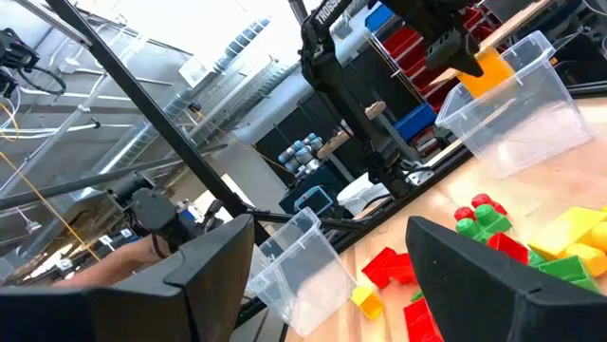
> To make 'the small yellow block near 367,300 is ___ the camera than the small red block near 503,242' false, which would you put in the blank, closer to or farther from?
closer to
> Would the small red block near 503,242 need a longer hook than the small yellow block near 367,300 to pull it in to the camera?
no
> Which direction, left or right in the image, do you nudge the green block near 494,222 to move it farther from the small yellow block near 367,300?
right
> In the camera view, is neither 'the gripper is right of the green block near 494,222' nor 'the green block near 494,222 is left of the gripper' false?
no
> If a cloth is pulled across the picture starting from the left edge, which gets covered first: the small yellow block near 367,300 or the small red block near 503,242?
the small yellow block
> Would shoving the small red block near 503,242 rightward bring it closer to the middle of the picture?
no
